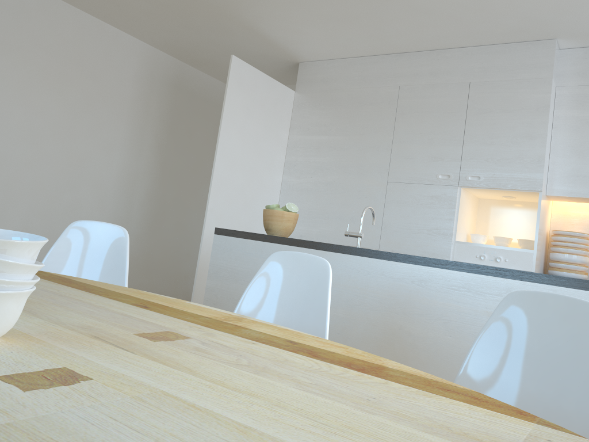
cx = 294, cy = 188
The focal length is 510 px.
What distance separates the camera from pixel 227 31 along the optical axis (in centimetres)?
456

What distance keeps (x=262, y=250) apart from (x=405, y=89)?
234cm

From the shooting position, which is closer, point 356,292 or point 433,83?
point 356,292

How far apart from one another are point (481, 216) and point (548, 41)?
1.50 meters

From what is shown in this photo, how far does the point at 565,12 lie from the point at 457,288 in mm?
2337

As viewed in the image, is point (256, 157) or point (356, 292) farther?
point (256, 157)

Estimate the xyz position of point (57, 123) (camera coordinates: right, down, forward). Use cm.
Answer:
(-207, -57, 445)

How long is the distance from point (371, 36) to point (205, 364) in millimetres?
3843

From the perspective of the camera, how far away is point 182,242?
5.77 m

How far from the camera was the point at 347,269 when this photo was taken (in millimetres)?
2432

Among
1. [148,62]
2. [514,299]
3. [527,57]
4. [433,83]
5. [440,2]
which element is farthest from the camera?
[148,62]

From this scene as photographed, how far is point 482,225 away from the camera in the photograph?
4425 millimetres

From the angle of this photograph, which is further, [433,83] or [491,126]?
[433,83]

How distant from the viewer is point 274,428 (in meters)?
0.57

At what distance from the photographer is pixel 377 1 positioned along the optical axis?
363 centimetres

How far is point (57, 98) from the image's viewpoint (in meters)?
4.44

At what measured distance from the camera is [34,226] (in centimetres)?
434

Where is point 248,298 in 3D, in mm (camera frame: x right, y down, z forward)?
(-161, 387, 1791)

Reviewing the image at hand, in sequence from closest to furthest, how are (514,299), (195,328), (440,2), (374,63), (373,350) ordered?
(195,328), (514,299), (373,350), (440,2), (374,63)

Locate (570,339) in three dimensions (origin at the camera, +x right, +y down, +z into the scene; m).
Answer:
(0.65, 0.36, 1.20)

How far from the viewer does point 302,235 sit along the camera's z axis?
4.73 m

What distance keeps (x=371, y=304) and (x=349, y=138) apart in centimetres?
250

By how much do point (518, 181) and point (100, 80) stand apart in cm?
375
